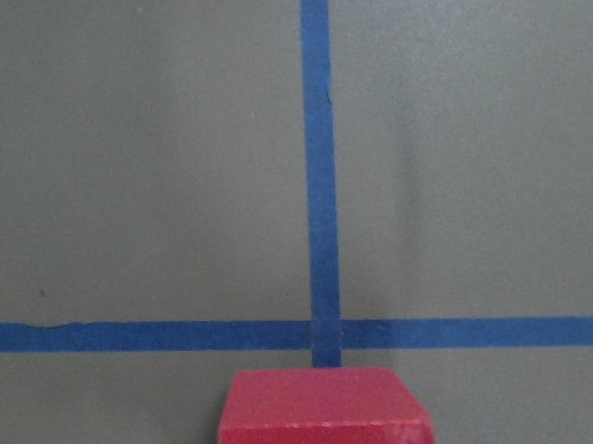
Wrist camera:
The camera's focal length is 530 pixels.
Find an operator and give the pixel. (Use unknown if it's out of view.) unknown
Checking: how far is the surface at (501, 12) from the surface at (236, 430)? Around 0.167m.
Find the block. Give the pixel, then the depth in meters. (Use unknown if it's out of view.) (326, 429), 0.125m
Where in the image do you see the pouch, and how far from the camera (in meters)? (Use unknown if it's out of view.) unknown
